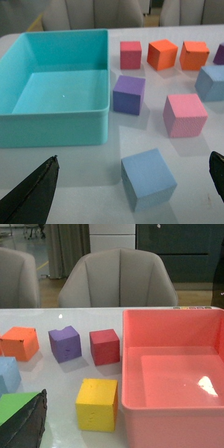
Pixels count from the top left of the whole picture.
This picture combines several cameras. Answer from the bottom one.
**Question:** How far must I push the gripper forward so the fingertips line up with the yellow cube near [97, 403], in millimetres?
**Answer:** 201 millimetres

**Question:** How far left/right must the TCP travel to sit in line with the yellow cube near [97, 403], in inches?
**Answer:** 1.6 inches to the left

